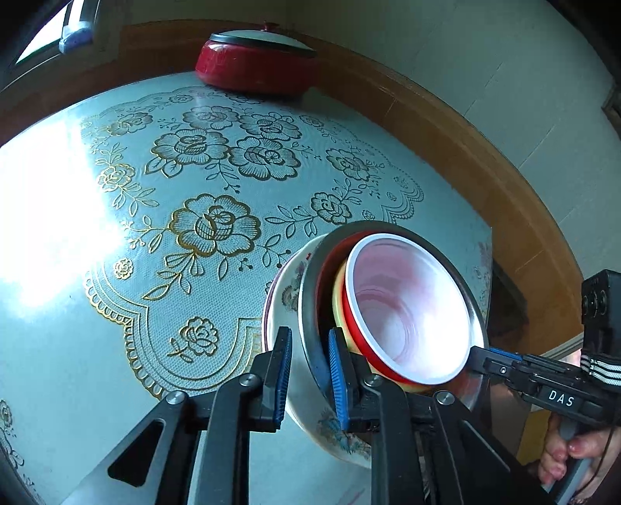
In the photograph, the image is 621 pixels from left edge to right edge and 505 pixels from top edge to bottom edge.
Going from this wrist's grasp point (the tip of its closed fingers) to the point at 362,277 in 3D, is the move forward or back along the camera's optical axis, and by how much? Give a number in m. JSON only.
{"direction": "forward", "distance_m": 0.049}

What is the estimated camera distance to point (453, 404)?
0.216 ft

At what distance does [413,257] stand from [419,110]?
124.2cm

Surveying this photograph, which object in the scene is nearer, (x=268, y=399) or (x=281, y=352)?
(x=268, y=399)

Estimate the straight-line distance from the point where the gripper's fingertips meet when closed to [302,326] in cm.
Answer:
0.7

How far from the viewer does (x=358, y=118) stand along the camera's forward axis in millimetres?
582

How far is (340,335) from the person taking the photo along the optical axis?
116mm

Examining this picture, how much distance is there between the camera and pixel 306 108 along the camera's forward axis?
49.1cm

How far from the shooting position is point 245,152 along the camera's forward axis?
31.3 centimetres

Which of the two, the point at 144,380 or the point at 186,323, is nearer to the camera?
the point at 144,380

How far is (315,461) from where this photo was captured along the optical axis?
143mm

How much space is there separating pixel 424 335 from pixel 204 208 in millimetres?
250

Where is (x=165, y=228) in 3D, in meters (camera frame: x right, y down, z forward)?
(-0.143, -0.041, 0.206)

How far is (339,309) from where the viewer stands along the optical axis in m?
0.138

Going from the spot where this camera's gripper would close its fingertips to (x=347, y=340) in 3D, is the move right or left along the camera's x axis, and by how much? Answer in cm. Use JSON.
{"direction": "right", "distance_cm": 2.2}

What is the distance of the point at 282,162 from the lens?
0.328m

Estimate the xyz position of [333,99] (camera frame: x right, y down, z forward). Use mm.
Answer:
(77, -544, 621)

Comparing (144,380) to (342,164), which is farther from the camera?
(342,164)

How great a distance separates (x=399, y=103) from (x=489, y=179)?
63.1cm

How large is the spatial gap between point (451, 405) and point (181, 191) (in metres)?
0.296

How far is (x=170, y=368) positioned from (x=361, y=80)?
1.510 m

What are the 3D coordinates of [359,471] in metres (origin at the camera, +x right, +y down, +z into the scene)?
(0.043, 0.167, 0.145)

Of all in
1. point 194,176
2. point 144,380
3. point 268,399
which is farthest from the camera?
point 194,176

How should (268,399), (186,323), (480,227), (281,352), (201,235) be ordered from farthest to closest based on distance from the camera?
(480,227) > (201,235) > (186,323) > (281,352) > (268,399)

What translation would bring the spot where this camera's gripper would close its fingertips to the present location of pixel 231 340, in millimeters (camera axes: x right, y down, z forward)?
(-61, 21, 48)

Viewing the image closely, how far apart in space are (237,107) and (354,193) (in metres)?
0.307

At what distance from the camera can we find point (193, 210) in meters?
0.229
